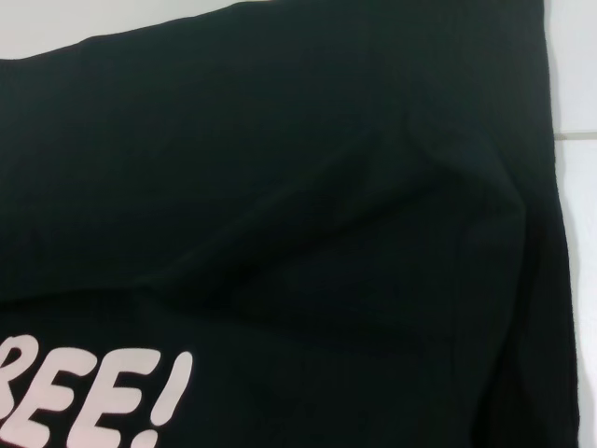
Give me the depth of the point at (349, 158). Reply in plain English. Estimated at 32.4 centimeters.
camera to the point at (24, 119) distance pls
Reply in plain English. Roughly 50.4 centimeters from the viewpoint.
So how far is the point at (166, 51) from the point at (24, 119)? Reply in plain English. Looks like 13.9 centimeters.
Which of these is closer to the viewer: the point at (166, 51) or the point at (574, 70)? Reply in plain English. Should be the point at (574, 70).
